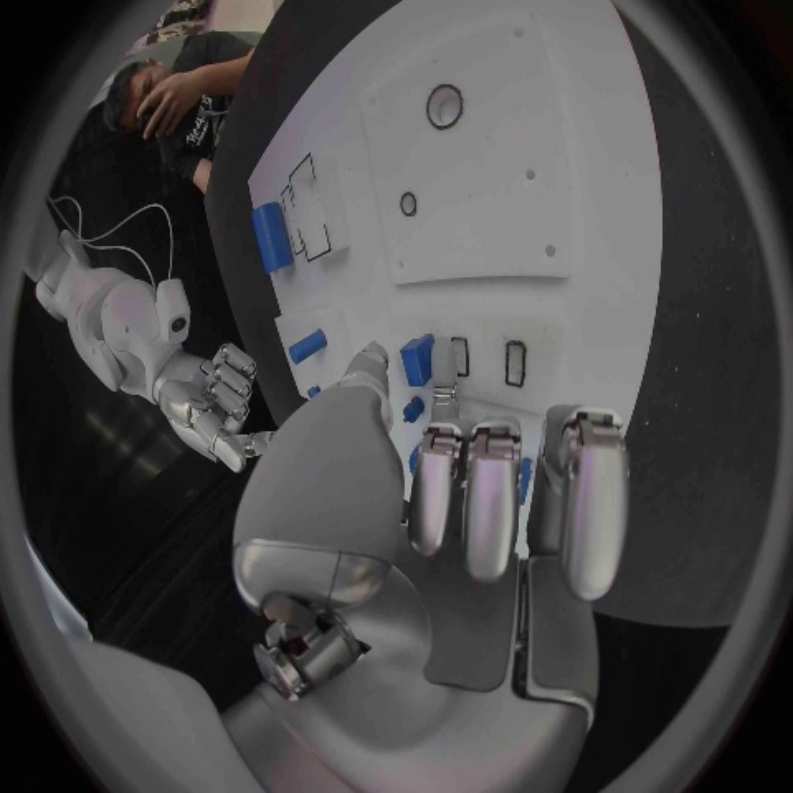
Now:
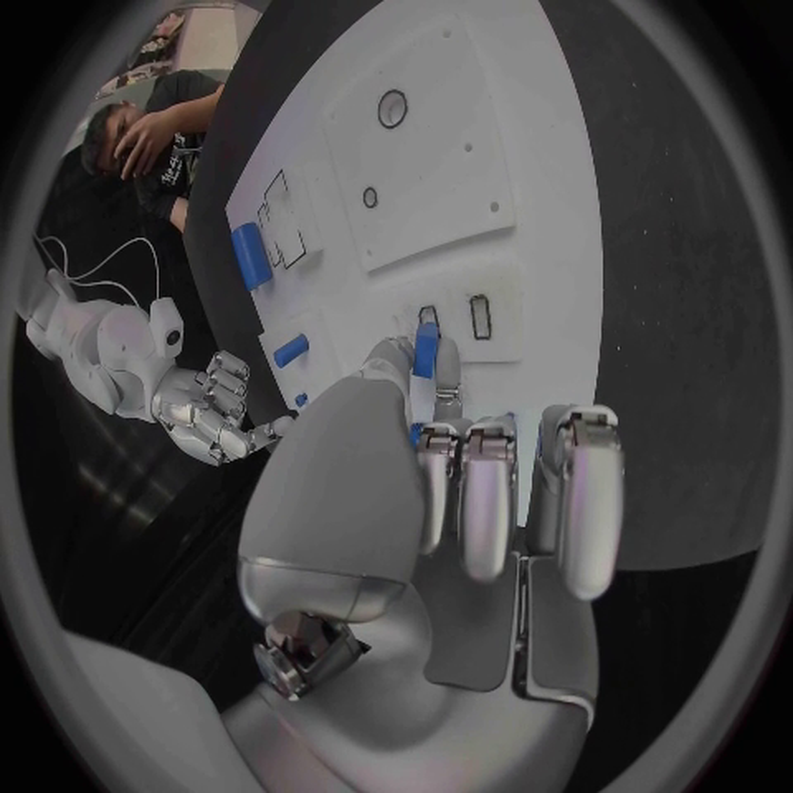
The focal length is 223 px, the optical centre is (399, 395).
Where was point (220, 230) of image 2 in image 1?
[241, 203]
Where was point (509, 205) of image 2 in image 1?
[566, 253]
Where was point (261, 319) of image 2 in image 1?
[279, 302]
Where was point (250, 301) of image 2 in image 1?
[268, 281]
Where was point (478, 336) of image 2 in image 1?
[509, 381]
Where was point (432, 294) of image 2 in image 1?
[465, 327]
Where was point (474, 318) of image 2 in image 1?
[508, 362]
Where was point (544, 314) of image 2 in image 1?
[580, 374]
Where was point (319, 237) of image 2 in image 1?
[347, 232]
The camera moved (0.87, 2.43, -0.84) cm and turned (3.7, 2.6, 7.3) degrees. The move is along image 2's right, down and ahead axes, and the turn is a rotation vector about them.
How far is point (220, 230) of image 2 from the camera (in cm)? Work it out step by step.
Match in image 1: (241, 203)
Lens distortion: too large to triangulate
Depth ≈ 26.3 cm
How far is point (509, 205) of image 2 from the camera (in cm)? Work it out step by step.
Match in image 1: (566, 253)
Lens distortion: too large to triangulate
Depth ≈ 9.4 cm
